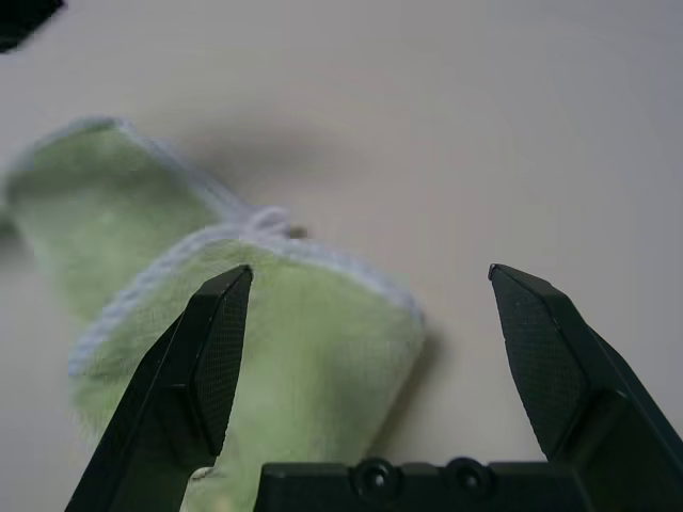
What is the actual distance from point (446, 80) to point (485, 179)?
0.08 meters

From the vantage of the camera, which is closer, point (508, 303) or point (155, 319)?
point (508, 303)

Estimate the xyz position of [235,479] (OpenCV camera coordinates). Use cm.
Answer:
(-4.4, 10.0, 18.5)

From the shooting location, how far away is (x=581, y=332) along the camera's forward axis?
0.287 feet

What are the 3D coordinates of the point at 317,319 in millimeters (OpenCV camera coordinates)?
(-9, 32, 211)

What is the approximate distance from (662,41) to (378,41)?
176mm

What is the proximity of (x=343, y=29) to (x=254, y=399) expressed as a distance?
0.887 ft

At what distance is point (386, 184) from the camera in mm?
248

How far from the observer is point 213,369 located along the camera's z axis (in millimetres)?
92

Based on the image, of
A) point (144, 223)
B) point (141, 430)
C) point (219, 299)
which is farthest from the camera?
point (144, 223)

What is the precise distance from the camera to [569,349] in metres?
0.08

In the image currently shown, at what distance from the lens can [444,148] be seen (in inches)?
9.87

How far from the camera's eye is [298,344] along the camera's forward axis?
208 mm

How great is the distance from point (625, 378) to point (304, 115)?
25.1cm

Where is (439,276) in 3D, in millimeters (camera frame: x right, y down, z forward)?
(54, 11, 217)

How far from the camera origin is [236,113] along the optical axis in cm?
30.0

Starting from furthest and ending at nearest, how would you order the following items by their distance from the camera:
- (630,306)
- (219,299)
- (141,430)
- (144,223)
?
(144,223) → (630,306) → (219,299) → (141,430)

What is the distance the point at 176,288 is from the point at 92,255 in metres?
0.08

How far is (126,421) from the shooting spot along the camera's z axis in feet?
0.24

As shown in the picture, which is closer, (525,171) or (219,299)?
(219,299)

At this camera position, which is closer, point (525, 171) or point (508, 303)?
point (508, 303)

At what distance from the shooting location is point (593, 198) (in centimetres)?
21.7

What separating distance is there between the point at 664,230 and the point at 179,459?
9.14 inches
